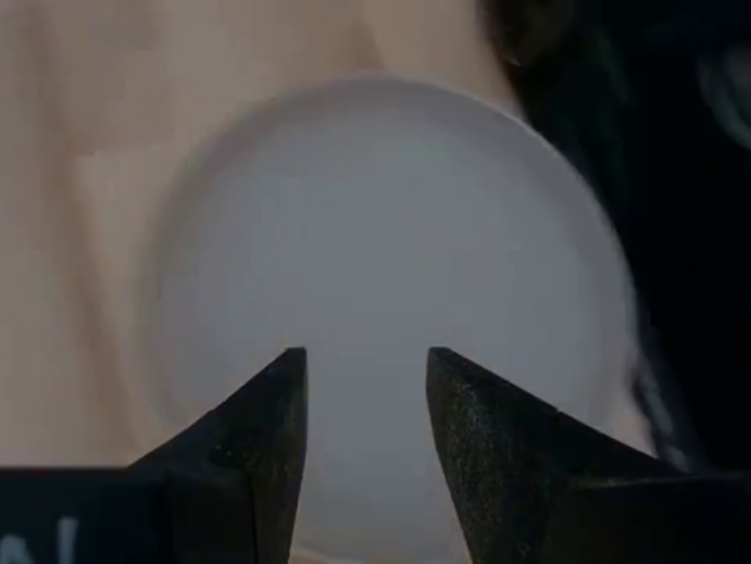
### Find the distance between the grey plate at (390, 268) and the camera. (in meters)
0.212

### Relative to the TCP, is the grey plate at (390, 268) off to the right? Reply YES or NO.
YES

